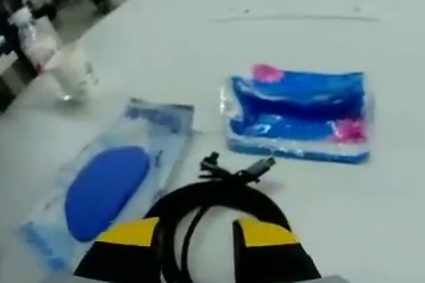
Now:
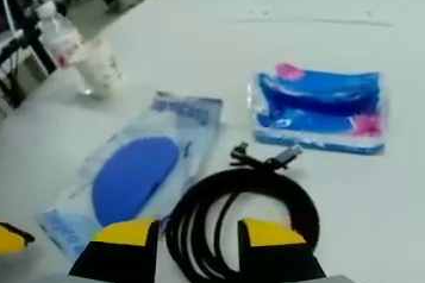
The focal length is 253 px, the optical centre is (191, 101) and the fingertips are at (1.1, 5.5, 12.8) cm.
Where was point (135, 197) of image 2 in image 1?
[106, 209]
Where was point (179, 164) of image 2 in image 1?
[149, 175]
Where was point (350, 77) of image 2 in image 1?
[333, 78]
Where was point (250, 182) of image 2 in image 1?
[220, 196]
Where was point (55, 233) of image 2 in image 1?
[30, 246]
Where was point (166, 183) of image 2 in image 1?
[136, 195]
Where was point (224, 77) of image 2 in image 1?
[200, 81]
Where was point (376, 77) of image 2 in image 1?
[361, 79]
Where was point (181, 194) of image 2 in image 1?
[149, 207]
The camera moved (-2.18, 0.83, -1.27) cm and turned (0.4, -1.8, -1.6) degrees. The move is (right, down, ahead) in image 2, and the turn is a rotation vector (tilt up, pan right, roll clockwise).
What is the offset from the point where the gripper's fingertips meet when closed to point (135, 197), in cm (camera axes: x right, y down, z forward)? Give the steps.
Match in image 1: (106, 209)
Lens distortion: too large to triangulate
Depth: about 22.0 cm
Right of the camera: about -5.2 cm
Down from the camera: about 9.0 cm
Offset = (right, down, depth) - fingertips = (-5.2, 9.0, 22.0) - (1.1, 5.5, 12.8) = (-6.3, 3.5, 9.2) cm
Between the fingers? no
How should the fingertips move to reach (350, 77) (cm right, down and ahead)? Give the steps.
Match in image 1: (333, 78)
Lens distortion: too large to triangulate
Depth: about 23.5 cm
Right of the camera: about 17.3 cm
Down from the camera: about -2.6 cm
Offset = (right, down, depth) - fingertips = (17.3, -2.6, 23.5) - (1.1, 5.5, 12.8) = (16.2, -8.1, 10.7) cm
Between the fingers? no
